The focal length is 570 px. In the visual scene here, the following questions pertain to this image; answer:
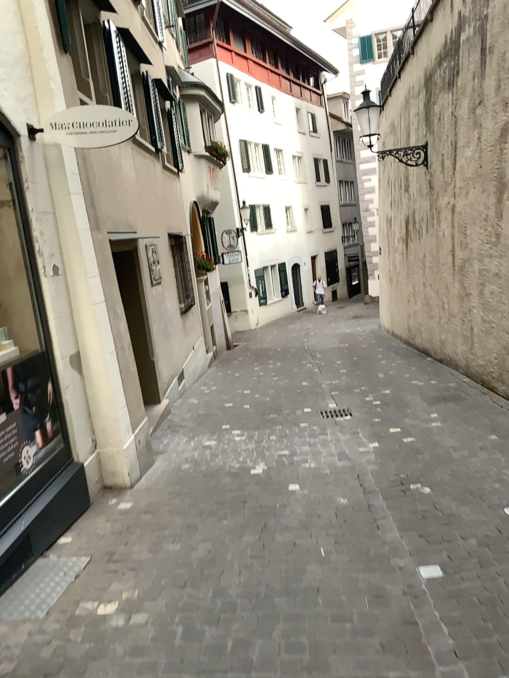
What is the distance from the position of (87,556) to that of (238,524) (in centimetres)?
93

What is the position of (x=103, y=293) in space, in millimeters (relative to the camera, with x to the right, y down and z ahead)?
(-1190, -337, 4441)

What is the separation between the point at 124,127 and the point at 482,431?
3.84 metres

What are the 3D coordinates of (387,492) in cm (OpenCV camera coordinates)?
(92, 109, 396)

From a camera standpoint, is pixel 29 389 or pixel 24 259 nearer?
pixel 29 389

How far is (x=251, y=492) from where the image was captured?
13.6 ft

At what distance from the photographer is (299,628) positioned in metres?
2.47

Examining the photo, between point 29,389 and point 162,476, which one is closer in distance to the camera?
point 29,389

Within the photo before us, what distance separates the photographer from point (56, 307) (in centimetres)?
403

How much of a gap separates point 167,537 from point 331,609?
1252 millimetres

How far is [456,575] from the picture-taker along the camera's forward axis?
9.12 ft

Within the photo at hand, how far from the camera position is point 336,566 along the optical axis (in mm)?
2986

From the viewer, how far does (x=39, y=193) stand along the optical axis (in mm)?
3922

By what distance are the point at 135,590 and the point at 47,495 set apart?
99 cm

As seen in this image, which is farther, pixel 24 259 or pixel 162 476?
pixel 162 476

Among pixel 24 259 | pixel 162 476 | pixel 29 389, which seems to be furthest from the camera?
pixel 162 476

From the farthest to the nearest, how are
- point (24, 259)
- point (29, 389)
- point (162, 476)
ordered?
1. point (162, 476)
2. point (24, 259)
3. point (29, 389)

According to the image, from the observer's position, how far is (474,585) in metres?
2.67

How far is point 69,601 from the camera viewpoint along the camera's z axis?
9.19ft

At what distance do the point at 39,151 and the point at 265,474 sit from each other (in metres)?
2.91

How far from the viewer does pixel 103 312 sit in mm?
4398

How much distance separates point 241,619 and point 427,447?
2.70 meters

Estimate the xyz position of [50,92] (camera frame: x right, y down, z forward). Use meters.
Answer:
(-1.45, -1.72, 4.00)
